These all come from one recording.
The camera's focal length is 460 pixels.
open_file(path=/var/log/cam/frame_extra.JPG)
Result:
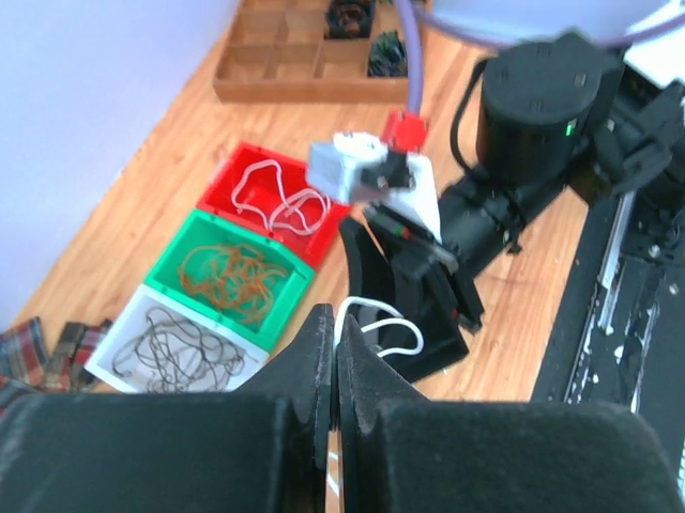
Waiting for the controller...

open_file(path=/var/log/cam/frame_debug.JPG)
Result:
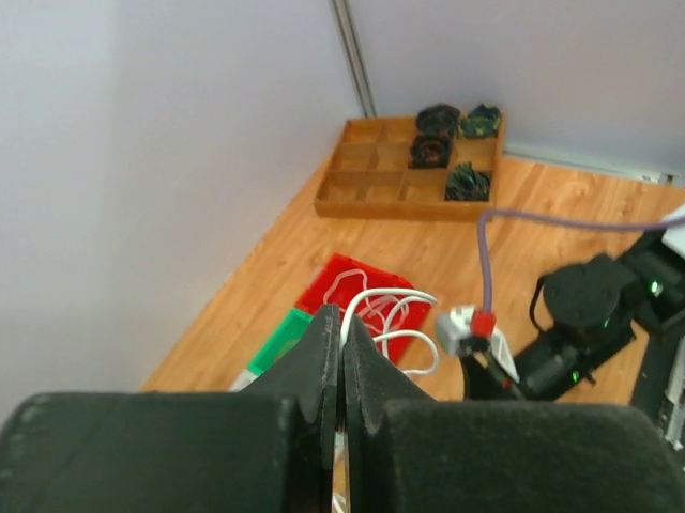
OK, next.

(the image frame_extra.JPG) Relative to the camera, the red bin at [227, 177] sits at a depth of 651 millimetres.
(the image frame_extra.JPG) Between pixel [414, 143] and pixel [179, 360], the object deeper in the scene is pixel [179, 360].
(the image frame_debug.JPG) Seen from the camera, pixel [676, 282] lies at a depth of 397 millimetres.
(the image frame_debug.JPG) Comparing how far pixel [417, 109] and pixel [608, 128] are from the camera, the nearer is pixel [608, 128].
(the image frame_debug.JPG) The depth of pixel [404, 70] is 999 millimetres.
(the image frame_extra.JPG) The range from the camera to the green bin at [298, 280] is 594 millimetres.
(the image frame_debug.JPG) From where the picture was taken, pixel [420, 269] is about 817 millimetres away.
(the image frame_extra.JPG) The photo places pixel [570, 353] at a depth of 549 millimetres.
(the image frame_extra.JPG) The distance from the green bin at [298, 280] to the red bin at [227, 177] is 187 millimetres.
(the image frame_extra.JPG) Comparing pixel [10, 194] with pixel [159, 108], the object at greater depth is pixel [159, 108].
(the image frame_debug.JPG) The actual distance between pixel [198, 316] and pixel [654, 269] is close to 742 millimetres.
